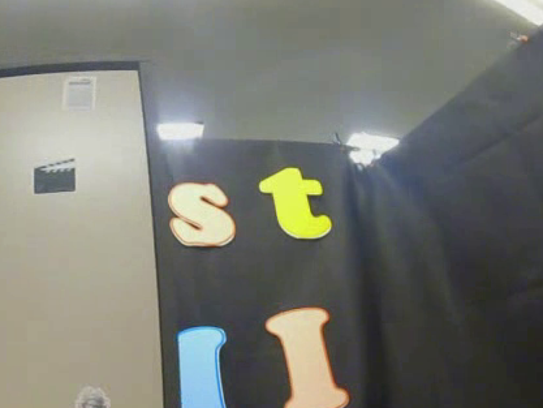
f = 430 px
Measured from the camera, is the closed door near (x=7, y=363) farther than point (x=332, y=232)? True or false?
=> False.
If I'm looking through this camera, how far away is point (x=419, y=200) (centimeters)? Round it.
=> Its depth is about 107 centimeters.
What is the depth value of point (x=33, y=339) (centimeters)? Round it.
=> 30 centimeters, roughly.
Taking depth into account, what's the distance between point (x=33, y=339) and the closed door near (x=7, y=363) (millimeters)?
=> About 35 millimeters apart.
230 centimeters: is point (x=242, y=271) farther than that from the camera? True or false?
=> False.
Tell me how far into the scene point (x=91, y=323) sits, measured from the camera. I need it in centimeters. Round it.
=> It's 33 centimeters away.
